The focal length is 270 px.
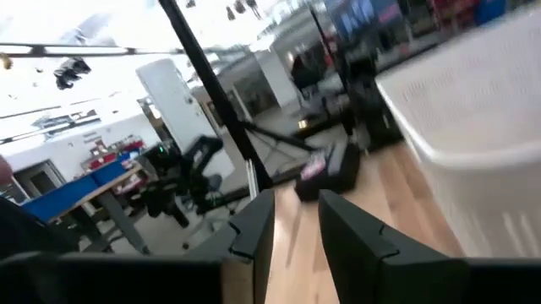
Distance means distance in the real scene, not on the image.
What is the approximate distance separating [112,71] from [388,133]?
16.895 feet

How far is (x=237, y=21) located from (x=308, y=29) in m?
1.292

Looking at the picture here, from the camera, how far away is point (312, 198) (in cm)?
63.0

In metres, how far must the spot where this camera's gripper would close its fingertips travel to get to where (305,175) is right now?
0.544

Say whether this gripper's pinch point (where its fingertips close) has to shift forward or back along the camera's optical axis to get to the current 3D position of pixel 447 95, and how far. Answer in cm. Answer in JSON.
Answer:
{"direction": "forward", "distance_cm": 21.5}

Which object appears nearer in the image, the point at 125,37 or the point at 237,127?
the point at 237,127

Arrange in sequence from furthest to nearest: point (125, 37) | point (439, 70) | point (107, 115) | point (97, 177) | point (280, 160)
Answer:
1. point (107, 115)
2. point (125, 37)
3. point (97, 177)
4. point (280, 160)
5. point (439, 70)

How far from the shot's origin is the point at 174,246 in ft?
9.923

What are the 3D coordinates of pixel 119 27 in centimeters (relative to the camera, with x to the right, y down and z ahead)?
(-215.1, -180.5, 387.7)

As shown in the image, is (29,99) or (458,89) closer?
(458,89)

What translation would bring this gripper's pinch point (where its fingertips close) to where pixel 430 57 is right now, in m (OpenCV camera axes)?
(0.177, -0.132, 0.209)

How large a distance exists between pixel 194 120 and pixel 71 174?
244.6 cm

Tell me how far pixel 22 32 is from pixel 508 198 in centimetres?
461.0

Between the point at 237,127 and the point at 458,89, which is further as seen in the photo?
the point at 237,127

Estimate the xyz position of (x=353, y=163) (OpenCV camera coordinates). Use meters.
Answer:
(0.199, 0.023, 0.654)

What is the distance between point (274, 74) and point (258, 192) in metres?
4.942

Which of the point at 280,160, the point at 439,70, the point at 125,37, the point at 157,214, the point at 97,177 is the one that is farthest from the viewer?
the point at 125,37

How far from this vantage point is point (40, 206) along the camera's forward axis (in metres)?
3.086

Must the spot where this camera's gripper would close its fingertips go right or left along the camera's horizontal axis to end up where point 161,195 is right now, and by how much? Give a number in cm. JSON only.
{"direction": "left", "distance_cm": 31.3}

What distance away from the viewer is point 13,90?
167.67 inches

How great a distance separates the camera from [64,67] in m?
4.396

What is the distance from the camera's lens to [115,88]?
4.776m

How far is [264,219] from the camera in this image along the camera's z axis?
76 mm

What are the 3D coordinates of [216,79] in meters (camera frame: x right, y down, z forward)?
(-0.152, -0.211, 0.778)

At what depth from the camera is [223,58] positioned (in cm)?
527.7

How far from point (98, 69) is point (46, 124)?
126.4 centimetres

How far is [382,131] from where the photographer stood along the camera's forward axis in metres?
0.726
